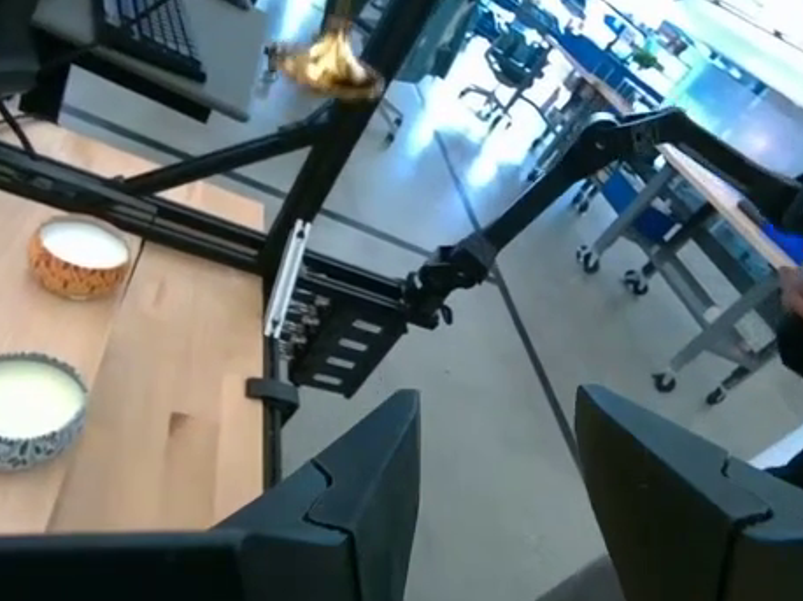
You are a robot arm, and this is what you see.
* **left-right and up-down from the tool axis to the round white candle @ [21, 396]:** left by 9.4 inches, then down by 3.7 inches
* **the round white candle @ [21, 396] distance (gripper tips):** 12.2 inches
